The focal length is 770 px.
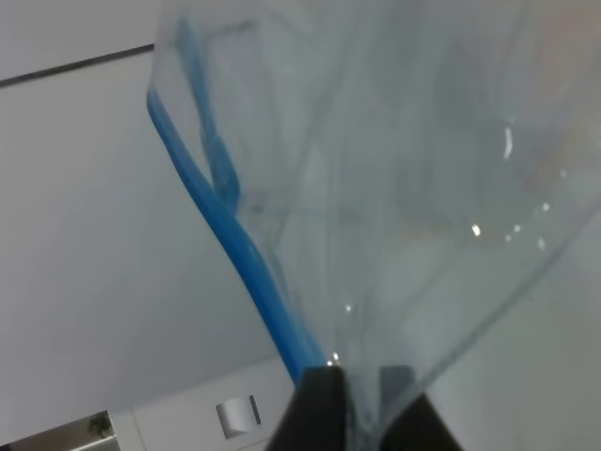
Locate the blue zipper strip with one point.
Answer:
[232, 242]

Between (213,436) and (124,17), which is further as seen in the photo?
(213,436)

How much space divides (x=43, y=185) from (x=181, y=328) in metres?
0.21

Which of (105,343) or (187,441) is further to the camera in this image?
(187,441)

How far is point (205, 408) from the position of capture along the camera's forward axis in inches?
66.29

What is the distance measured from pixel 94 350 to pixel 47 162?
0.21 meters

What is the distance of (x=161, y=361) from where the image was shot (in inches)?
31.80

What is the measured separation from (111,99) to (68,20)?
0.238ft

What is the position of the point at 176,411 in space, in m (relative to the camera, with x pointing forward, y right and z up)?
(1.669, -0.264, -0.396)

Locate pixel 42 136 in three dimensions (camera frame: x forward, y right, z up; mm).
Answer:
(652, -213, 74)

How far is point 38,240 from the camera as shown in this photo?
69.8 cm

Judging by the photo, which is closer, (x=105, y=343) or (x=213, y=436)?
(x=105, y=343)

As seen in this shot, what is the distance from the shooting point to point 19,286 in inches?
28.26

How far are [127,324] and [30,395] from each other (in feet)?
0.39

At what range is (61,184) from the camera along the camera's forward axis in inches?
26.64

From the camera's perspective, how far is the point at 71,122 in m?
0.65

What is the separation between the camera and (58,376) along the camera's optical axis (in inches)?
30.66

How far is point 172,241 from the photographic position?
73.0 centimetres
